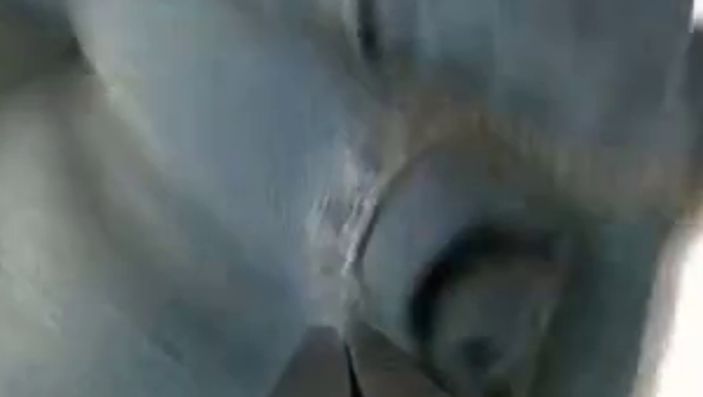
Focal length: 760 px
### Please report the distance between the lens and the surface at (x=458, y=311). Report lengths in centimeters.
About 12.6 centimeters.

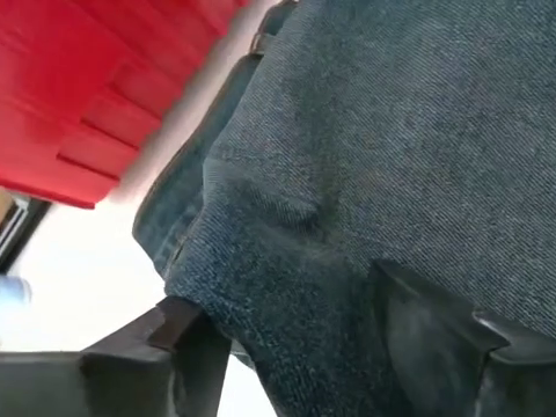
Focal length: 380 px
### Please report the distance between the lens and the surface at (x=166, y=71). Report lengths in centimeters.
About 29.6 centimeters.

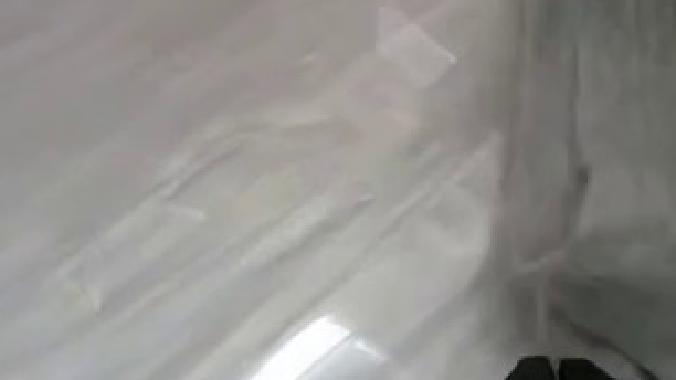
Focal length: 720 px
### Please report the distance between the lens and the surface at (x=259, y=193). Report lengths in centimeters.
About 14.1 centimeters.

